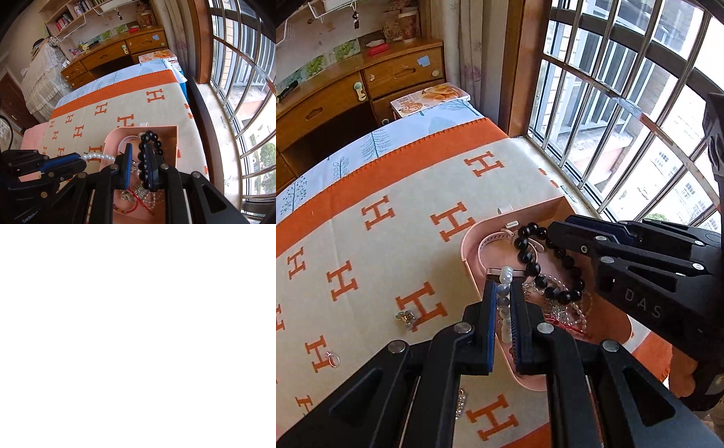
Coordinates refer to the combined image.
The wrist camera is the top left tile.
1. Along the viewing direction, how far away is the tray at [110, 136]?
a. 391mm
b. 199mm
b
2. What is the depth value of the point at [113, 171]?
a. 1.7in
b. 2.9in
b
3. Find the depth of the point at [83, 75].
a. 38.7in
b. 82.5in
a
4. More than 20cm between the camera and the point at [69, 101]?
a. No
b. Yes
b
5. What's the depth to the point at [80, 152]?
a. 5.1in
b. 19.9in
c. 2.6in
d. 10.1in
d
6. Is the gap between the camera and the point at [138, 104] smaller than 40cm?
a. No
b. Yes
b
